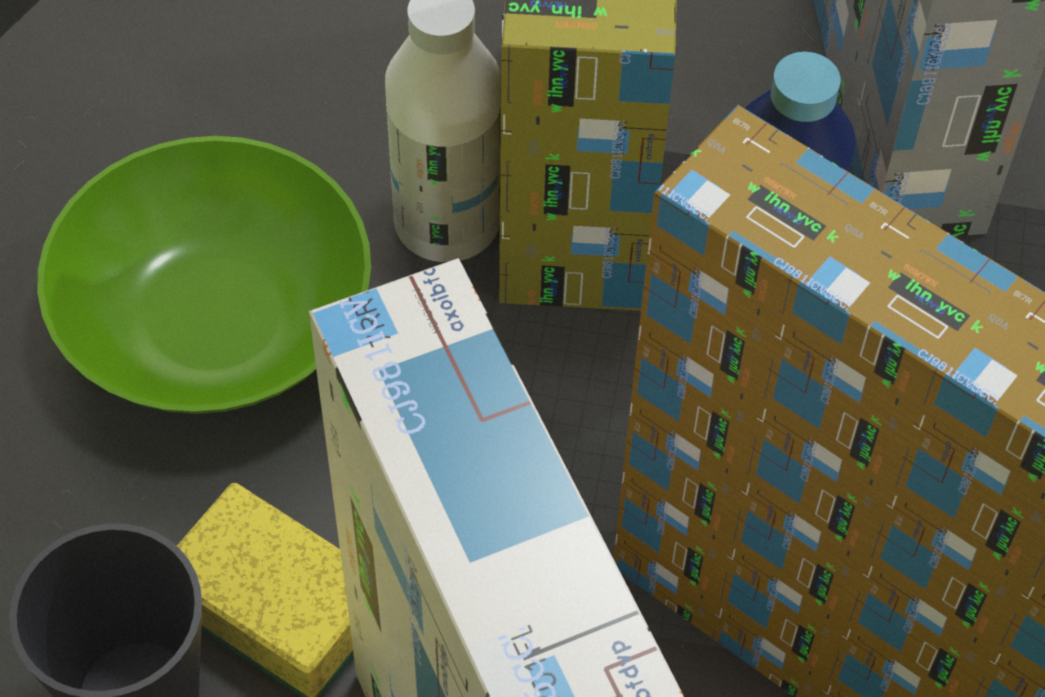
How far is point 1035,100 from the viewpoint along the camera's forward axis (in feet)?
3.736

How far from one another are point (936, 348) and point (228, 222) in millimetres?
473

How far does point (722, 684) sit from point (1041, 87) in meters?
0.393

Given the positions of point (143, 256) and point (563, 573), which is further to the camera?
point (143, 256)

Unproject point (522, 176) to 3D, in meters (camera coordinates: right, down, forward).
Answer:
(0.000, -0.078, 0.973)

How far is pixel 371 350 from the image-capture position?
0.695 meters

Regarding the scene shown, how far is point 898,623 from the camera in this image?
840mm

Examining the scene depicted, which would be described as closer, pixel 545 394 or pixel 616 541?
pixel 616 541

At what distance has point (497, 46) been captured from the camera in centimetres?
115.4

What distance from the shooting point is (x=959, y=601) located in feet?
2.613

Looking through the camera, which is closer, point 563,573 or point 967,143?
point 563,573

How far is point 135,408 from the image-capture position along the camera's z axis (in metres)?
1.031

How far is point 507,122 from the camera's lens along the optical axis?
3.085 feet

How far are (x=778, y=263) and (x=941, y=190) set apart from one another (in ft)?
1.167

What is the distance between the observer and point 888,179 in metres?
1.040

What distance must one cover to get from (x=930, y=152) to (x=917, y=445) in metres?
0.318

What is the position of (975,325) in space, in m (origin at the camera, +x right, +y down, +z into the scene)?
(0.151, -0.008, 0.710)
